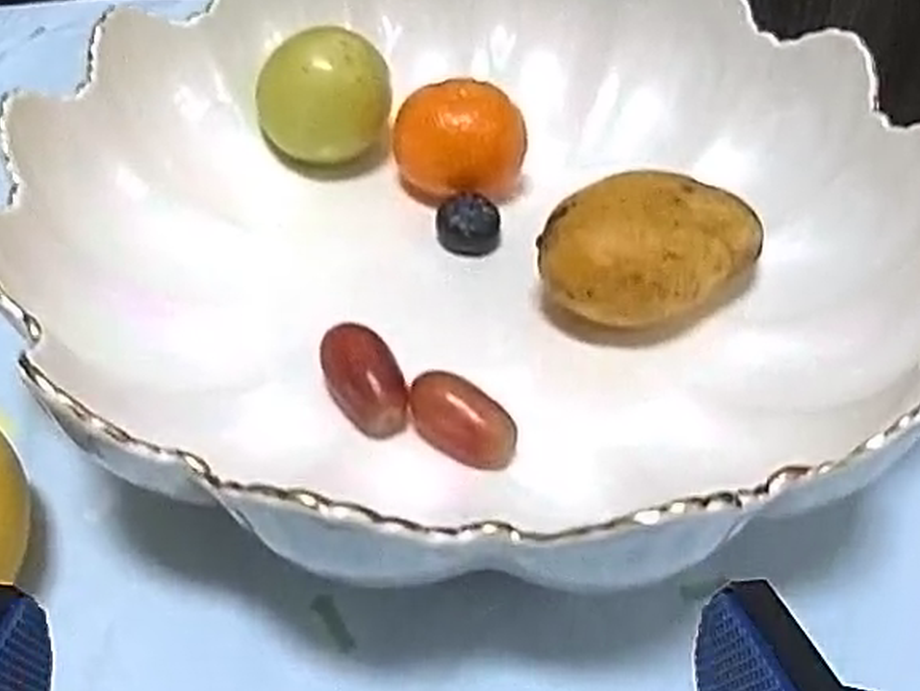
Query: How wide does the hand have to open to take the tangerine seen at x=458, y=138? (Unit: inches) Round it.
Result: ~2 inches
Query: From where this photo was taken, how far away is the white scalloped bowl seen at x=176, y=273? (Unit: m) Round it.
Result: ~0.30 meters
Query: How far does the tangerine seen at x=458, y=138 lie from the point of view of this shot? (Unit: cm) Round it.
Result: ~32 centimeters
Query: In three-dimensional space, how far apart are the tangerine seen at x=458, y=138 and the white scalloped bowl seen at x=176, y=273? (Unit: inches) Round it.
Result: ~4 inches
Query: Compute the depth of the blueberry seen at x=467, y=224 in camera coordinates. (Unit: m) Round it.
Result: ~0.31 meters
